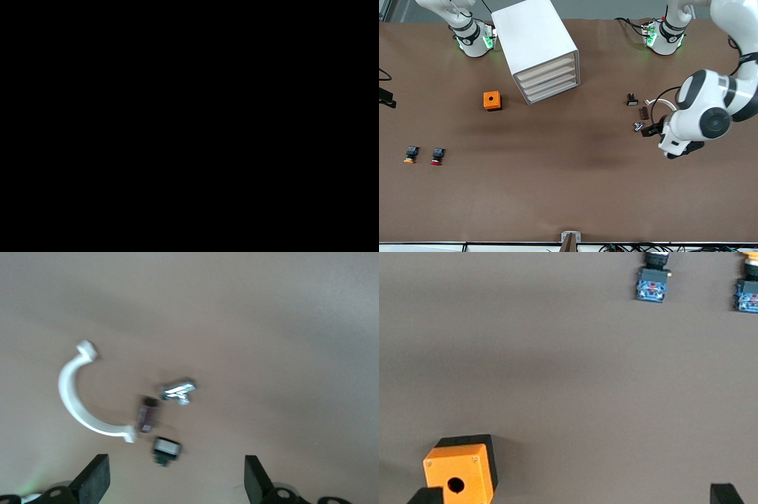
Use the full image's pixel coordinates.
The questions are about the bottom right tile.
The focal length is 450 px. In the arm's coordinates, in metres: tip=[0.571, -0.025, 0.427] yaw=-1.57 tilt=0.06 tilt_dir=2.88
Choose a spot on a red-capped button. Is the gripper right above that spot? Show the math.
Red-capped button: pixel (653, 268)
Going straight down, the gripper lands at: (600, 317)
Error right in the picture ≈ 0.066 m
Error up in the picture ≈ 0.063 m
Picture right, in the arm's axes = (cos(yaw), sin(yaw)) = (cos(-1.57), sin(-1.57)) = (0.001, -1.000)
Picture up, in the arm's axes = (-sin(yaw), cos(yaw)) = (1.000, 0.001)
Move = error right × picture right + error up × picture up = 0.066 × (0.001, -1.000) + 0.063 × (1.000, 0.001) = (0.063, -0.066) m
Target = tip + move = (0.571, -0.025) + (0.063, -0.066) = (0.634, -0.091) m
Distance to move = √(0.063² + (-0.066)²) = 0.091 m
Lined up (within 0.02 m)? 0.091 ≥ 0.02, so no
